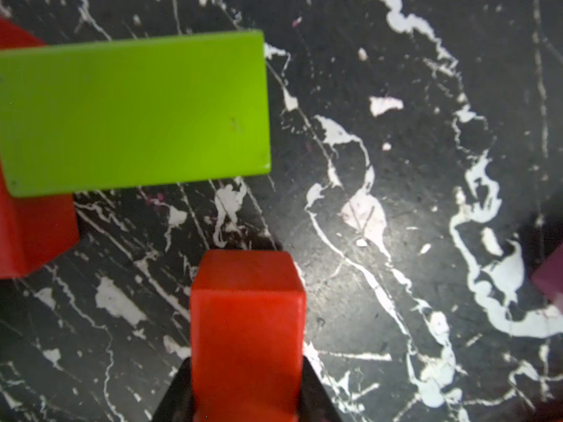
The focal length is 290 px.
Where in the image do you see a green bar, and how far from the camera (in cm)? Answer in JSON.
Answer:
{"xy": [128, 112], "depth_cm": 5.9}

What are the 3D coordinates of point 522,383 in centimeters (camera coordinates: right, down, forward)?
(9.6, 6.5, 12.8)

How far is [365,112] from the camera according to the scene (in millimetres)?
95

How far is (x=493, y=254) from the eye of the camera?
0.372 ft

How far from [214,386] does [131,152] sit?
2.26 inches

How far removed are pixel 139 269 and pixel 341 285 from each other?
7.0cm

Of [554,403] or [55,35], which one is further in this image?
[554,403]

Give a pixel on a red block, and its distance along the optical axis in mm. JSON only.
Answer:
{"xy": [246, 307], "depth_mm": 69}

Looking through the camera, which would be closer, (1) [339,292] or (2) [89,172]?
(2) [89,172]

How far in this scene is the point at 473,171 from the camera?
0.10 m

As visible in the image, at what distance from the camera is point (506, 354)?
0.406 ft

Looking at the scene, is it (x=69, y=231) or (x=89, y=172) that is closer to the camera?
(x=89, y=172)

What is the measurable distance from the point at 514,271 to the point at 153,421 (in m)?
0.13

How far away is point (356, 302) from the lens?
108 mm

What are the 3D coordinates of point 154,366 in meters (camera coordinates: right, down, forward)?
(-0.046, 0.053, 0.099)

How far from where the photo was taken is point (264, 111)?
6.4cm

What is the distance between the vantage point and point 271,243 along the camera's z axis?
3.84 inches

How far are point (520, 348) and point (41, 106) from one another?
17.5 centimetres

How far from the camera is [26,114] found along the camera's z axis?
0.180ft
